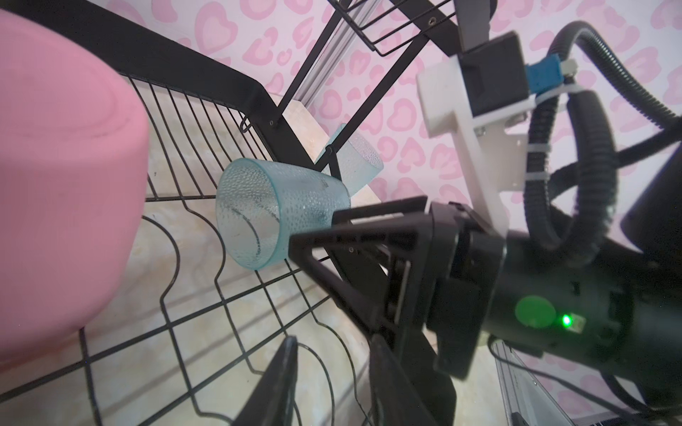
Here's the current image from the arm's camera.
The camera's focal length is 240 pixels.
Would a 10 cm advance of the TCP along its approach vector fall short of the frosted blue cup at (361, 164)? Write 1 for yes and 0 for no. 1
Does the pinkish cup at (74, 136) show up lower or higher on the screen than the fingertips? higher
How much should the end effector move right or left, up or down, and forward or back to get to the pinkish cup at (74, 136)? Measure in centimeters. left by 8.0, up by 7.4, forward by 1.7
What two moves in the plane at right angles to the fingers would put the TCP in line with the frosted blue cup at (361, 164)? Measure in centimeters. right by 3.9, up by 0.6
